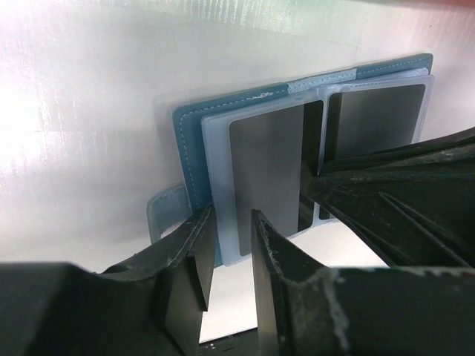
Quick sanity check: is the plain grey card at <266, 140> closer than 0.06 m to the end effector tips? Return JSON. -> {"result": true}
